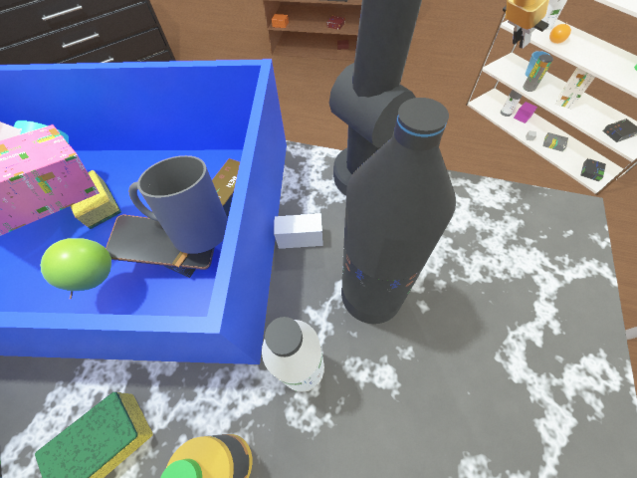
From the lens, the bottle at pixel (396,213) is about 229mm away.
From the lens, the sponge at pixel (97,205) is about 515mm away.
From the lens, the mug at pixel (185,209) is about 380mm away.
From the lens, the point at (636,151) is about 1168mm away.
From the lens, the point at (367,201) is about 238mm away.
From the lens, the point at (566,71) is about 1723mm away.
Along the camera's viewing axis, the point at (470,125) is 1548mm out.
